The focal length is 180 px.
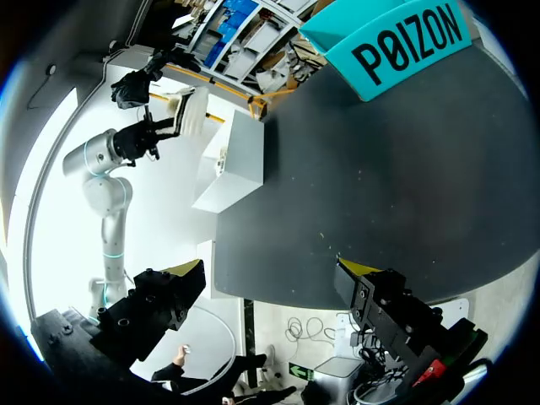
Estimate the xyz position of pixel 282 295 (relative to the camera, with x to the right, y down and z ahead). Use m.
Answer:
(0.026, 0.233, 0.391)

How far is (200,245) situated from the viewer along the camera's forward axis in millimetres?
1475

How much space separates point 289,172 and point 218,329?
173.2cm

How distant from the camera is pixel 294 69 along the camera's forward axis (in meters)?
1.48

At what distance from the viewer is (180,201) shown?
1.57 m

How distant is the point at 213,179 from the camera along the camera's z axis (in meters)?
0.86

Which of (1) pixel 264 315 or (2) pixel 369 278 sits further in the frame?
(1) pixel 264 315

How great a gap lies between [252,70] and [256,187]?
2.45 meters

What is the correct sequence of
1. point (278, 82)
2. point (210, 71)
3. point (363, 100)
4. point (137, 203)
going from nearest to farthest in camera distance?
point (363, 100) < point (137, 203) < point (210, 71) < point (278, 82)

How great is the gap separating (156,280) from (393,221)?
0.998ft

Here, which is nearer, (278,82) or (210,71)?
(210,71)

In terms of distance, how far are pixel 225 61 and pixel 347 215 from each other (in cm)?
264.8

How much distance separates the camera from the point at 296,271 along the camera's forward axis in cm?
37.7

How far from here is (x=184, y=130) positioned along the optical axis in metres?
0.27

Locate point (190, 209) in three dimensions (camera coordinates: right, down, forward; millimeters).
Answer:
(-785, 90, 1601)

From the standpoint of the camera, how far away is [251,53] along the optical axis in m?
1.66

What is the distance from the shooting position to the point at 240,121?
60.5cm
